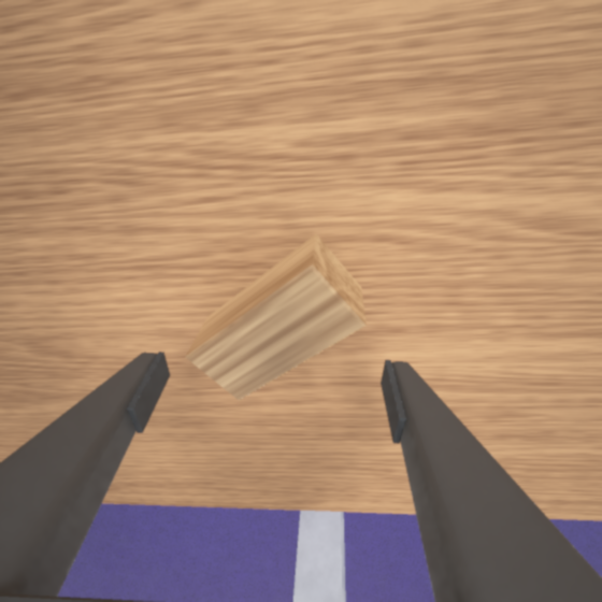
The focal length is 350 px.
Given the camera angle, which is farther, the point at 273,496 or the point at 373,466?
the point at 273,496

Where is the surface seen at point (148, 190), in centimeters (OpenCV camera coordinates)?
(-5.7, -4.1, 13.0)

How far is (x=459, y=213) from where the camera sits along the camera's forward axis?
12.5 cm

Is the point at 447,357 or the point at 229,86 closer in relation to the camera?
the point at 229,86

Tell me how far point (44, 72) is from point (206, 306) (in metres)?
0.097

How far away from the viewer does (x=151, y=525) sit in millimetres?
2145

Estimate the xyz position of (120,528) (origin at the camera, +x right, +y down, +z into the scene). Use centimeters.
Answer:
(-114.6, 144.7, 220.0)

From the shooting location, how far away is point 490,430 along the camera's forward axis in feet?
0.598

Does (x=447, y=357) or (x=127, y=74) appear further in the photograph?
(x=447, y=357)

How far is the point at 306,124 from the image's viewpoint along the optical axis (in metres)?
0.114

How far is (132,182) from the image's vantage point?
0.129 metres

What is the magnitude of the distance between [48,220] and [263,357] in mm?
103

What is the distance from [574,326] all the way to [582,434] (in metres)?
0.074

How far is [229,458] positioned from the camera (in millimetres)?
214

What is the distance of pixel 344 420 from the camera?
0.616ft

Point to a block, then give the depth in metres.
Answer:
(280, 320), 0.121 metres

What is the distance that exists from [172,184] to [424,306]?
0.111 metres

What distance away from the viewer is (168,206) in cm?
13.3
